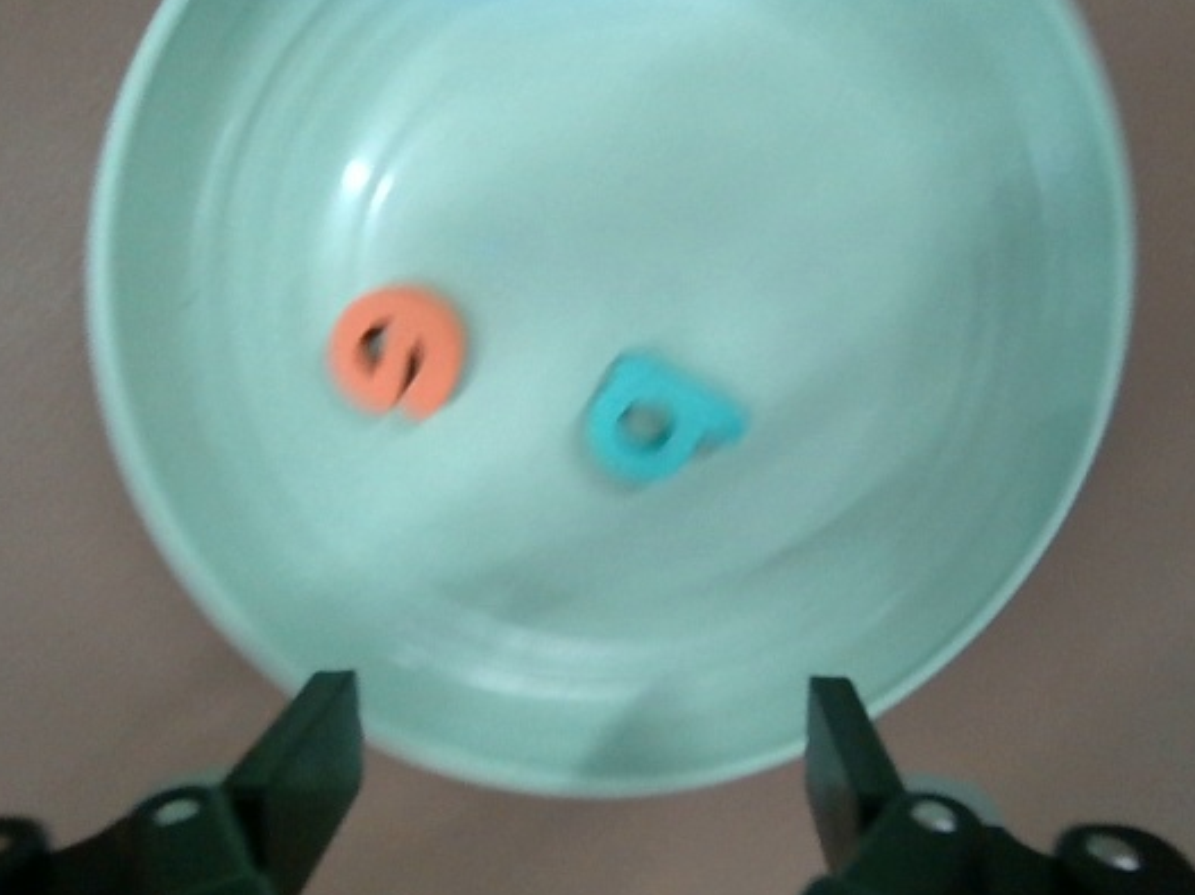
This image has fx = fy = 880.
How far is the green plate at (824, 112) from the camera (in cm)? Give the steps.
Actual span ≈ 19.9 cm
Edge pixels: (89, 318), (1130, 318)
Span in the image = 1130 - 89 = 1041 px
Depth = focal length · actual span / span in the image = 880 · 19.9 / 1041 = 16.8 cm
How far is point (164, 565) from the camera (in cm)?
18.7
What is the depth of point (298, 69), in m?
0.162
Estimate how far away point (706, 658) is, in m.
0.200
